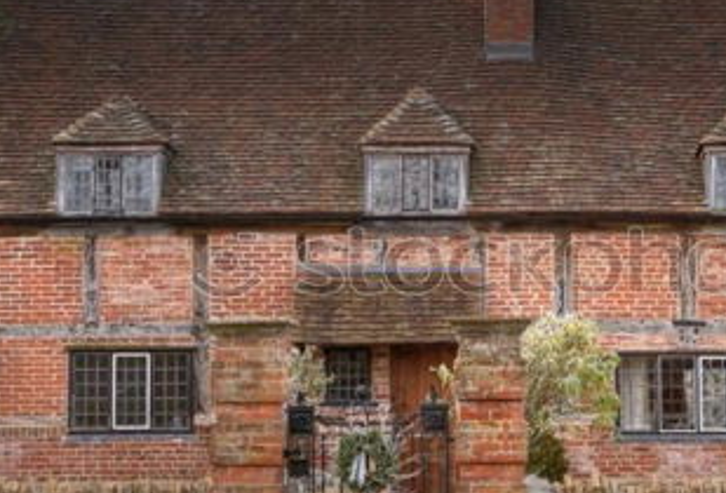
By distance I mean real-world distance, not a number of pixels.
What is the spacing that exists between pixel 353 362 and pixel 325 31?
19.5ft

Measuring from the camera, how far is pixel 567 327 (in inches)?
655

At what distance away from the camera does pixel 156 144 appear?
22.1 metres

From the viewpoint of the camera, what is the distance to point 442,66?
930 inches

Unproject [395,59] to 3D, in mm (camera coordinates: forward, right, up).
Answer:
(23885, 514, 2871)

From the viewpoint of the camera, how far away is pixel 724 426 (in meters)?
21.0

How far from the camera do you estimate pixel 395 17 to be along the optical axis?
24.6 metres

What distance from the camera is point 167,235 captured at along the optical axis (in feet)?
72.0

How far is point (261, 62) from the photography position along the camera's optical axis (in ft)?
79.1

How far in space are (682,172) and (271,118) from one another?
6097 mm

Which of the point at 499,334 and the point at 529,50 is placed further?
the point at 529,50

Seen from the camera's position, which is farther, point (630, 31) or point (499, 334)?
point (630, 31)

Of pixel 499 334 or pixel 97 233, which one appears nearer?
pixel 499 334

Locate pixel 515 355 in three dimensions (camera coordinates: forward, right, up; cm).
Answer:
(1211, 120, -86)

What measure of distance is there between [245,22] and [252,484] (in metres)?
13.9

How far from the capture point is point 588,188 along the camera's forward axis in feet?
70.5

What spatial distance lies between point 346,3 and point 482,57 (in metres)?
2.66

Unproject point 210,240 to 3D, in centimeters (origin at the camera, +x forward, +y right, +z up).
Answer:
(2191, -211, 8)

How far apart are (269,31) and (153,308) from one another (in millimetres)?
5277

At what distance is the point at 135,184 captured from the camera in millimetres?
22158

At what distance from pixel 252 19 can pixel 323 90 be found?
7.03ft
